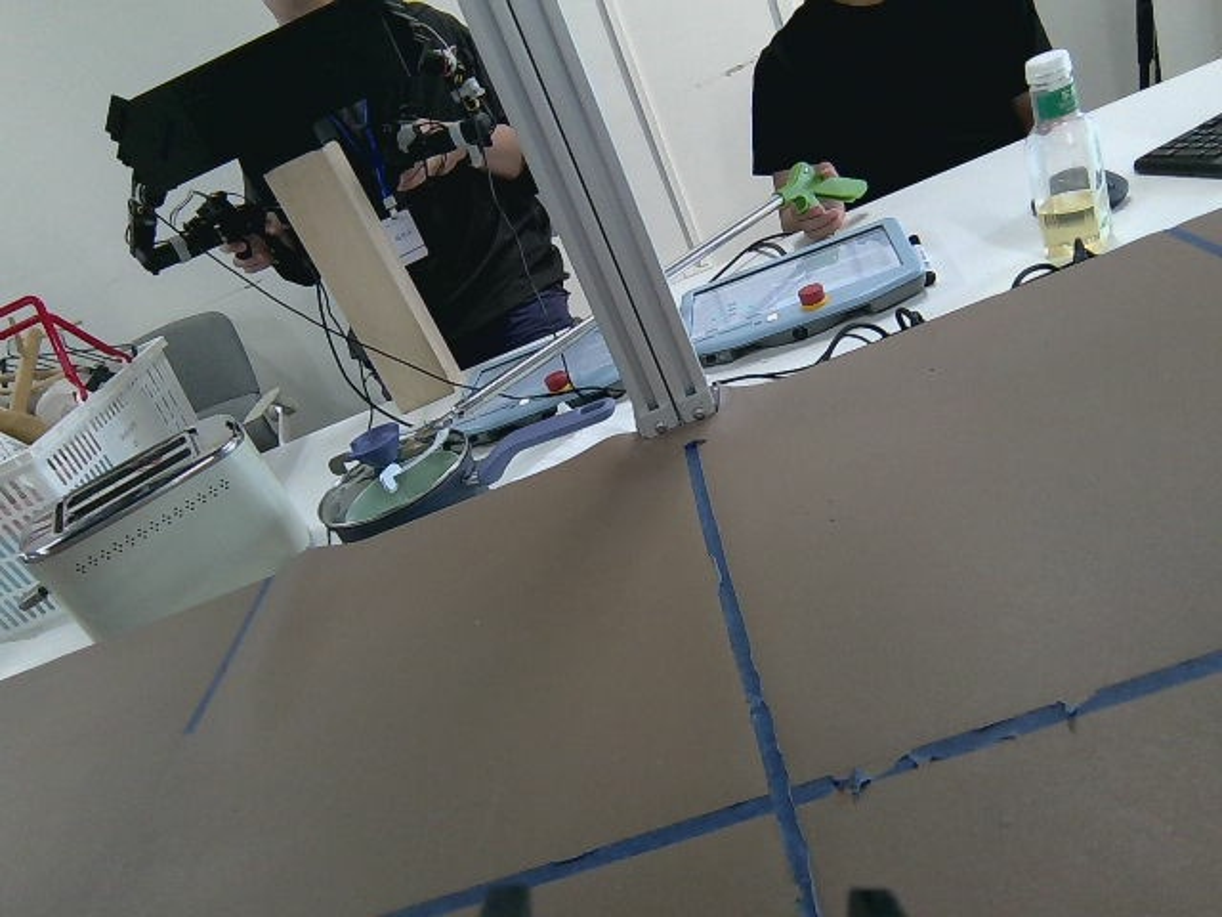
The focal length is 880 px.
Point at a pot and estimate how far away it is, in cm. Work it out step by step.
Pixel: (443, 476)
Edge pixels: (320, 515), (612, 401)
Size in the image = √((612 − 320)² + (515 − 401)²) = 313 px
Real size ≈ 32.5 cm
Distance from the camera = focal length × real size / size in the image = 880 × 32.5 / 313 = 91.4 cm
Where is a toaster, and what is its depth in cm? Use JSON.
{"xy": [193, 520], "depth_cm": 92.2}
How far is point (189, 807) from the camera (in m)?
0.56
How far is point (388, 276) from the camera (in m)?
1.29
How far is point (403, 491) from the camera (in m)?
0.87
